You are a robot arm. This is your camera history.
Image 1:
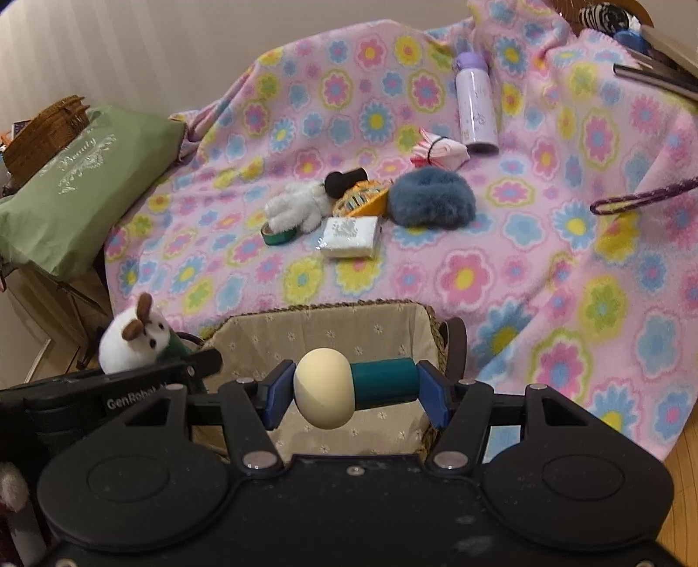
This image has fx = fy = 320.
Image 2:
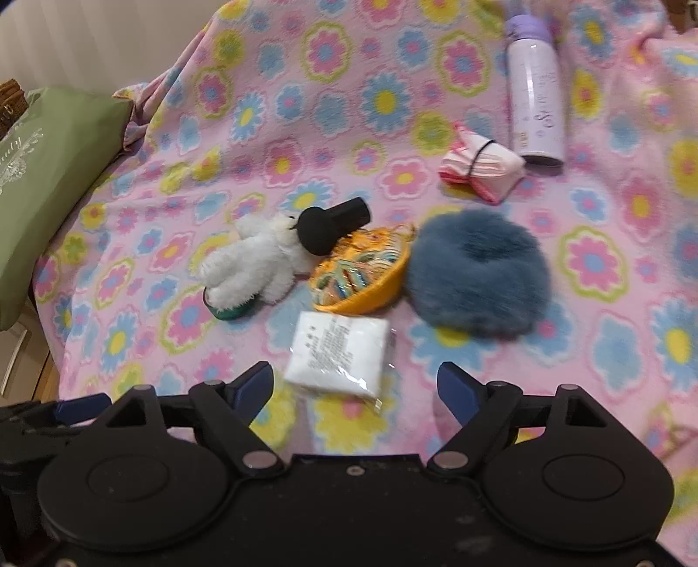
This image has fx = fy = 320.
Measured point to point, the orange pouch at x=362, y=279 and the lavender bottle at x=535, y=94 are 28.5 cm apart.
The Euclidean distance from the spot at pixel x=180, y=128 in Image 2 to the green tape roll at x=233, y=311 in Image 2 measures 35.7 cm.
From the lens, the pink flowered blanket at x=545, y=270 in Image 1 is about 28.1 cm away.
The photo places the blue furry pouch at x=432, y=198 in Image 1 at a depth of 34.3 cm.
